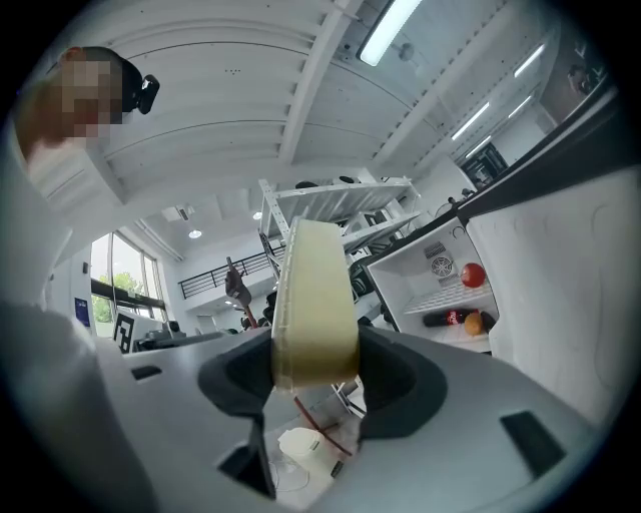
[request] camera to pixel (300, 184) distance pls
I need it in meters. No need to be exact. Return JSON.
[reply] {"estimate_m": 1.39}
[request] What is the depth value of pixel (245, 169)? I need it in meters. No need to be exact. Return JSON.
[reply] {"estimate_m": 1.50}
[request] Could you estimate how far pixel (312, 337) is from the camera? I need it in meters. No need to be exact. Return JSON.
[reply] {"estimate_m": 0.09}
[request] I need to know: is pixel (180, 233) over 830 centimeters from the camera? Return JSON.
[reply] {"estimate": false}
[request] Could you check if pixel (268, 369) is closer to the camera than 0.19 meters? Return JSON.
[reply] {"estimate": true}
